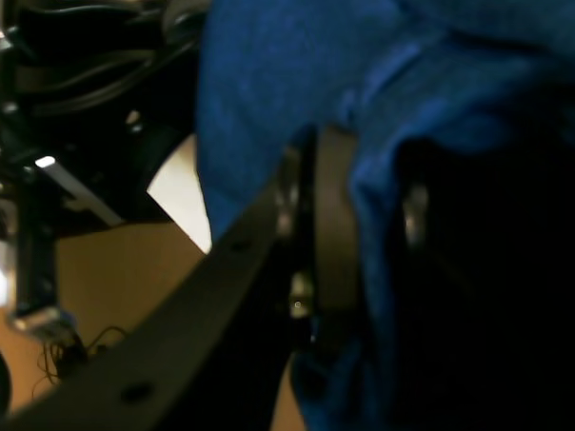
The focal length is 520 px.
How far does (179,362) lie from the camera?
64mm

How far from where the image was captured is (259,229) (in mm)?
92

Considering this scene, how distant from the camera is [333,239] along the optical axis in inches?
3.82

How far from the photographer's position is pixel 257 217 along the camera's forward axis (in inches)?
3.76

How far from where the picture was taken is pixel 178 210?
0.264 meters

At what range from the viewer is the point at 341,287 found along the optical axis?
0.097m

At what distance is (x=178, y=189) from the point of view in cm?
26.1

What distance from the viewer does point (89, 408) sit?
0.058 m

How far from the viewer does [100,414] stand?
5.7 centimetres
